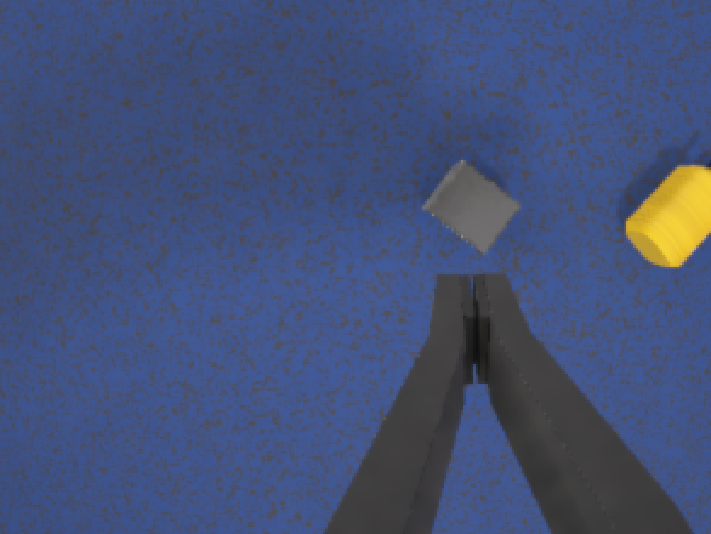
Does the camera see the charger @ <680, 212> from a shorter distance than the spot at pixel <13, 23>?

Yes.

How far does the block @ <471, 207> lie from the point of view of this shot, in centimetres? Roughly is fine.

20 cm.

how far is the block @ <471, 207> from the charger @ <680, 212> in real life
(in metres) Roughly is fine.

0.09 m.

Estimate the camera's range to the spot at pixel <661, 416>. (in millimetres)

231 mm.

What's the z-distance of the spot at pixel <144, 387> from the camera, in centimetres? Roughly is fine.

24 cm.

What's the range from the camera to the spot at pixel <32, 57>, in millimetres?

223 mm.

